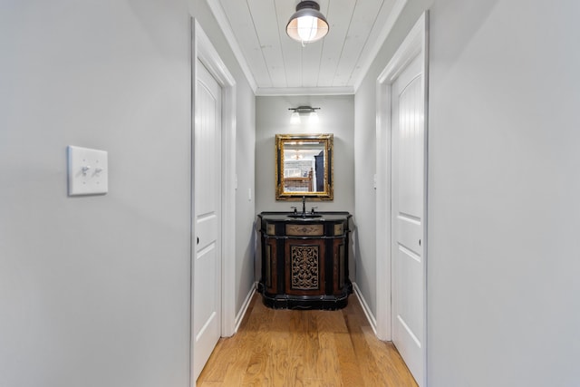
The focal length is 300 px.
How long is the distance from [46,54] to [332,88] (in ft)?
10.2

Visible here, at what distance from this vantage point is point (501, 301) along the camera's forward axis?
3.03 ft

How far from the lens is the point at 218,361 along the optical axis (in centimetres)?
204

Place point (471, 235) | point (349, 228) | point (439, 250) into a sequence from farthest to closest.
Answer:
point (349, 228) → point (439, 250) → point (471, 235)

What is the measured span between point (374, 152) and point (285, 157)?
1303 millimetres

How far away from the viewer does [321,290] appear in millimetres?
2945

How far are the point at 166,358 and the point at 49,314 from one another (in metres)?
0.74

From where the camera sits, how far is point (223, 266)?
2.31 m

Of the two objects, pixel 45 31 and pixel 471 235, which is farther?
pixel 471 235

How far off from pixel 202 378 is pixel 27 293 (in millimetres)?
1558

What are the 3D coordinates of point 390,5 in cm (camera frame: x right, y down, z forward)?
(62, -117, 187)

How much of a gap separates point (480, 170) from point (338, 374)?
1537mm

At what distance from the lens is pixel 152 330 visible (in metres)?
1.15

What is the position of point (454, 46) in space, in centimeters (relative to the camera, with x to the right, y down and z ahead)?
(66, -59, 120)

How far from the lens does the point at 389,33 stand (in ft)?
6.86

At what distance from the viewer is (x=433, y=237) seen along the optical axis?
4.55 ft

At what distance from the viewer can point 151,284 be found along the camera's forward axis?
1135 mm

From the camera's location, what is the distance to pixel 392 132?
2.26 metres

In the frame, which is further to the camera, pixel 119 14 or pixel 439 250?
pixel 439 250

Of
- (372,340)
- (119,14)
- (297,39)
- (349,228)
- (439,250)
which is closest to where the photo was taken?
(119,14)

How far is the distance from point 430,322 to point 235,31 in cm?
222

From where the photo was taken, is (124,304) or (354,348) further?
(354,348)

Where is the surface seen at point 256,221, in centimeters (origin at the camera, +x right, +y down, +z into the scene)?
(-39, 33, 352)
